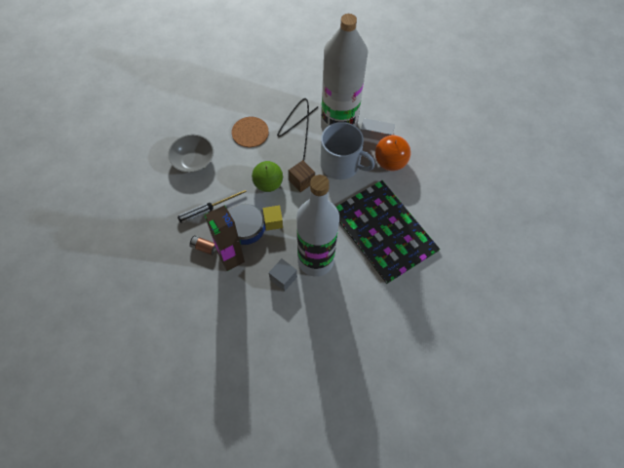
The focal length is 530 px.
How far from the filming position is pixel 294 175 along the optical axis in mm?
1149

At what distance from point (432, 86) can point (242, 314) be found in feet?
2.42

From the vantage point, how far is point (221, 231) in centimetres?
94.4

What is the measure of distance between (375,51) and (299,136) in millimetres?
336

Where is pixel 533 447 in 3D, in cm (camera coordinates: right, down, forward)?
(39.7, 38.1, 95.0)

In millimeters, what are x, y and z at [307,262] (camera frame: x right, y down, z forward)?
(-9, 56, 1038)

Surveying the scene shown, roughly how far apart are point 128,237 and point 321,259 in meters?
0.42

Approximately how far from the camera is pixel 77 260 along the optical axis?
109.9 centimetres

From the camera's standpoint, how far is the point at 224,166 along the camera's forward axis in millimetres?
1208

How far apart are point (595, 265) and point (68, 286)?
1085 millimetres

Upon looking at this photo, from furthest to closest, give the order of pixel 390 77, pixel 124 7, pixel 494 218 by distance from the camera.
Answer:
pixel 124 7 → pixel 390 77 → pixel 494 218

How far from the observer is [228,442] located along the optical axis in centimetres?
94.7

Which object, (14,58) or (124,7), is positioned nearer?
(14,58)

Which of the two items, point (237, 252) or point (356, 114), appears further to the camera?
point (356, 114)

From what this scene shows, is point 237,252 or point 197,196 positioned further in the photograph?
point 197,196

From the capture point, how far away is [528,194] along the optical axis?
1.19 metres

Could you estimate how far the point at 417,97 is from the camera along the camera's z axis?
1.31 m

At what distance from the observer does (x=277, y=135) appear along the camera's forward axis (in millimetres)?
1245

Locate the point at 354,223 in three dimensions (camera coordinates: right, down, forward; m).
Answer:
(0.091, -0.022, 1.135)

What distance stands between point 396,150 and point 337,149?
14.7 centimetres

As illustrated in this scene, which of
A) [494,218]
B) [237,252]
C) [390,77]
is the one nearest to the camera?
[237,252]

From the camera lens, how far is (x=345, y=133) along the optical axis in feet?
3.88

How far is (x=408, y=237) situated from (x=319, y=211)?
0.30 m
